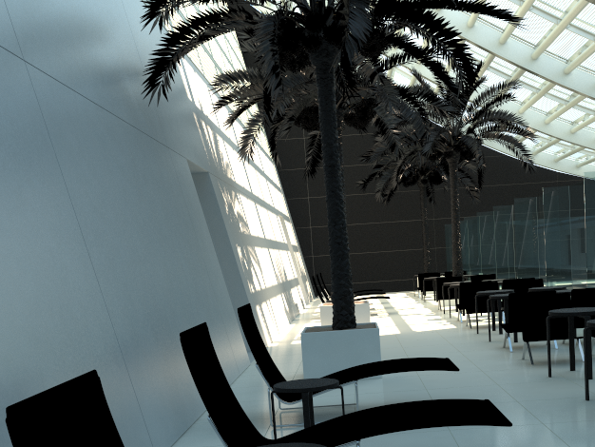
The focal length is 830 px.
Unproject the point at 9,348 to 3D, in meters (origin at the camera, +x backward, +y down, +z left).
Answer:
(-4.76, 0.71, 1.62)

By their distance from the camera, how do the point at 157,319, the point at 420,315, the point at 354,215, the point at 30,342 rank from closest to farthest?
1. the point at 30,342
2. the point at 157,319
3. the point at 420,315
4. the point at 354,215

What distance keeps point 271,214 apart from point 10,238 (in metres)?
20.5

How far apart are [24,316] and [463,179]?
1102 inches

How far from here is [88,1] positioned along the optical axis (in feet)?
32.5

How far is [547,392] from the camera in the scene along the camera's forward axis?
8.42 metres

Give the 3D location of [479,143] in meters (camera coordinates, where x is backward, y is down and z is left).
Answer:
(-22.26, -2.11, -4.82)

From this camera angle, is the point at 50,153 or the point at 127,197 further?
the point at 127,197

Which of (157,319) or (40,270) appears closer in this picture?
(40,270)

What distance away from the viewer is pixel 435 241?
116 feet

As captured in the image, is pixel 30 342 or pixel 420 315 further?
pixel 420 315

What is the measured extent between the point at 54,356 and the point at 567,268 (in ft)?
40.8

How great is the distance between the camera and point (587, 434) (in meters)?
6.37

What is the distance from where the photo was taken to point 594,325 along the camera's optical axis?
770cm

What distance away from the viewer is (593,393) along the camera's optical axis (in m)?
8.16

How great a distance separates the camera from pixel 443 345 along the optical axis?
1355 cm

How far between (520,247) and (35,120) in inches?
551

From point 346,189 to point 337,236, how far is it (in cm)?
2484

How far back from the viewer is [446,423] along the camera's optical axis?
16.5 ft

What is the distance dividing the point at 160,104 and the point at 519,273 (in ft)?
32.1

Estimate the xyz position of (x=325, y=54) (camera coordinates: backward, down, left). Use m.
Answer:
(-11.05, -2.11, -0.37)

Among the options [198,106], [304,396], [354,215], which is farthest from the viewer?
[354,215]

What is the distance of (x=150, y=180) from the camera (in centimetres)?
1001
